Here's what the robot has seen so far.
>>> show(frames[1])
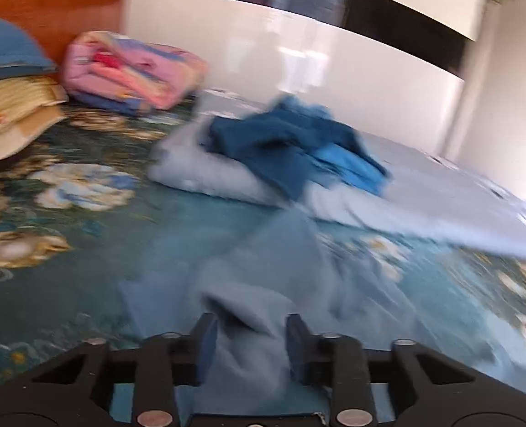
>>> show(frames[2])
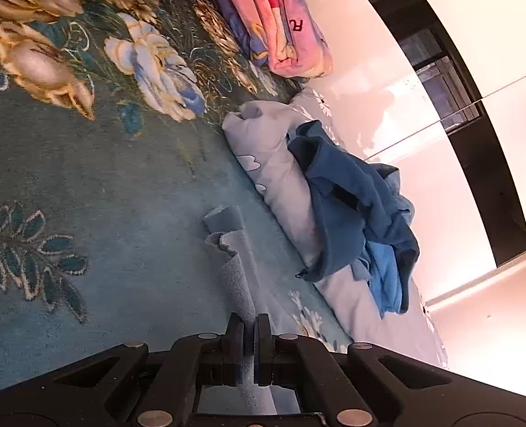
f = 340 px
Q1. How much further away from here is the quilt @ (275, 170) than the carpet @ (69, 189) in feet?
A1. ~0.8 feet

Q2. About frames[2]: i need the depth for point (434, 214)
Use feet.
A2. ~5.8 feet

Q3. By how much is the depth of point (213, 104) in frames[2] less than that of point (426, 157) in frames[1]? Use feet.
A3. 2.9 feet

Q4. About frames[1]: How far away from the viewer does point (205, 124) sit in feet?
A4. ~2.4 feet

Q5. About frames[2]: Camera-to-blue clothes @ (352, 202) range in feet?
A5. ~1.7 feet

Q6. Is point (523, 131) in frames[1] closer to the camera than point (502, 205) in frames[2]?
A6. No

